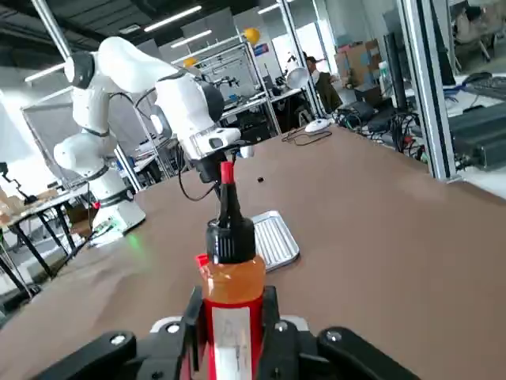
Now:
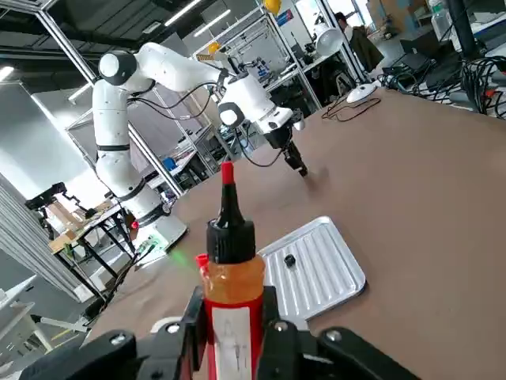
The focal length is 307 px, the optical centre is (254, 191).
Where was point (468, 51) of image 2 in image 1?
[401, 108]
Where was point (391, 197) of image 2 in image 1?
[327, 201]
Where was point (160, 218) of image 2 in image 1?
[123, 202]
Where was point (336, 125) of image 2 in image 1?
[293, 147]
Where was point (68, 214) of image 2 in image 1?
[5, 197]
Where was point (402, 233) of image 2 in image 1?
[330, 225]
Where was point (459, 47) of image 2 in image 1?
[395, 103]
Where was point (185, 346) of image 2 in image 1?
on the gripper
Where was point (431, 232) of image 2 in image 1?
[350, 224]
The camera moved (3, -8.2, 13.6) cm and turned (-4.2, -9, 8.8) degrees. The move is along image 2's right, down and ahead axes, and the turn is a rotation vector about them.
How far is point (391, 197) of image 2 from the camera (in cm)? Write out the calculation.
Match in image 1: (327, 201)
Lens distortion: small
Corrected for the turn = (327, 201) rotated by (4.2, 9, -8.8) degrees = (379, 163)
Disparity in y = 163 - 197 = -34 px
Pixels from centre = 163 - 191 = -28 px
Depth = (focal length × move down - pixels from centre × move ahead) / disparity = (307 × (-8.2) - (-28) × 13.6) / (-34) = (-2517.4 - (-380.8)) / (-34) = -2136.6 / (-34) = 62.8 cm
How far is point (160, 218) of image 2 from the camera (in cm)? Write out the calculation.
Match in image 1: (123, 202)
Lens distortion: small
Corrected for the turn = (123, 202) rotated by (4.2, 9, -8.8) degrees = (178, 195)
Disparity in y = 195 - 218 = -23 px
Pixels from centre = 195 - 191 = 4 px
Depth = (focal length × move down - pixels from centre × move ahead) / disparity = (307 × (-8.2) - 4 × 13.6) / (-23) = (-2517.4 - 54.4) / (-23) = -2571.8 / (-23) = 111.8 cm
